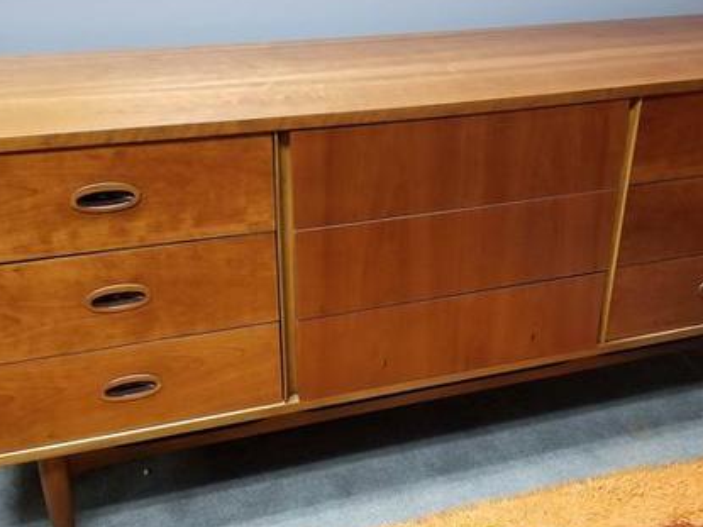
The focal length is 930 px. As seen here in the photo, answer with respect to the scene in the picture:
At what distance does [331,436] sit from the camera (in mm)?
1873

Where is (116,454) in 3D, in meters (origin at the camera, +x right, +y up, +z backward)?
(-0.39, -0.32, -1.57)

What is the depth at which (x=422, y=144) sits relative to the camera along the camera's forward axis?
142 centimetres

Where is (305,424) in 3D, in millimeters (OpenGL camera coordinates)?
(-84, -298, -1737)

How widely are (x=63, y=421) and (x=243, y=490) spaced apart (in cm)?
42

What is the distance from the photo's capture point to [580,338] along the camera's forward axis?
5.54 ft

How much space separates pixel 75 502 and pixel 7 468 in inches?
7.3

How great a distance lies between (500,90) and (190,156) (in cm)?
49

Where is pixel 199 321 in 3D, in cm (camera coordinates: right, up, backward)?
(-23, -9, -145)

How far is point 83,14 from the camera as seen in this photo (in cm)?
172

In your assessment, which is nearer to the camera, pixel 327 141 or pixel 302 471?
pixel 327 141

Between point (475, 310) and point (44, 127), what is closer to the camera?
point (44, 127)

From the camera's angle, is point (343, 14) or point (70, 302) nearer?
point (70, 302)

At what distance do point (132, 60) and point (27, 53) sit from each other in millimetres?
234

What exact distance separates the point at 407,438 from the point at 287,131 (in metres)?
0.77

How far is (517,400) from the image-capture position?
198 cm

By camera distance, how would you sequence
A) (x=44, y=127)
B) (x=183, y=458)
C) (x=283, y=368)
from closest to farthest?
1. (x=44, y=127)
2. (x=283, y=368)
3. (x=183, y=458)

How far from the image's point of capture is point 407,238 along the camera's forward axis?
1479 mm

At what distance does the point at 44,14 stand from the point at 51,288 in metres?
0.60

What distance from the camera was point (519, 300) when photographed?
1.60 metres

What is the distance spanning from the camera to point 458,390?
1706 millimetres

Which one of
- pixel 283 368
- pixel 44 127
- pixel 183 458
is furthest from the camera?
pixel 183 458

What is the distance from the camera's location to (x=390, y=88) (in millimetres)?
1462
